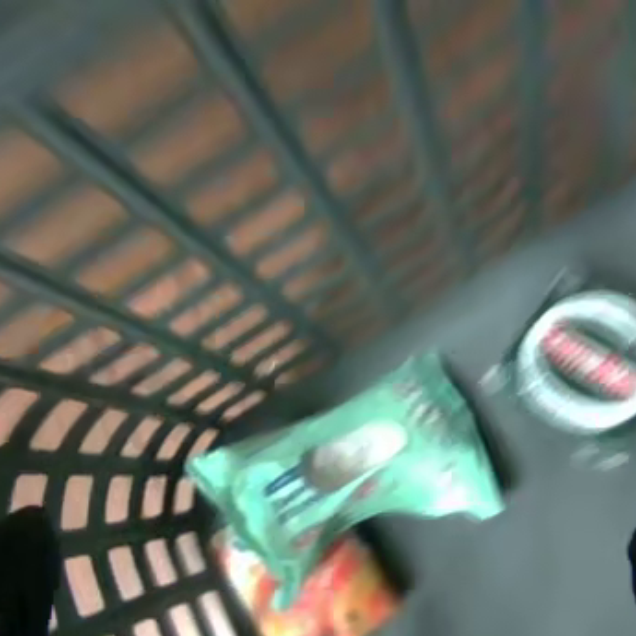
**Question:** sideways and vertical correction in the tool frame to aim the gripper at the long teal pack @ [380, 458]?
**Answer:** right 19 mm / down 86 mm

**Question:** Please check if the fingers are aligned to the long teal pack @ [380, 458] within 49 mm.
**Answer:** no

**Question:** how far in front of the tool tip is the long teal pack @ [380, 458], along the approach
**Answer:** roughly 133 mm

